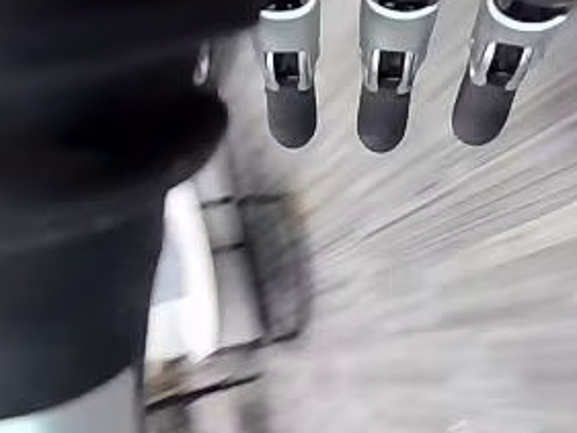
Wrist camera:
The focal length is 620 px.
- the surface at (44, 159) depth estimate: 6.7 cm
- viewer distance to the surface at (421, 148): 92.8 cm
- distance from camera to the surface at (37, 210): 6.8 cm
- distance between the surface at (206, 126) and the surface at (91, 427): 8.0 cm
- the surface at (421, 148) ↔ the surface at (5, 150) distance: 89.7 cm
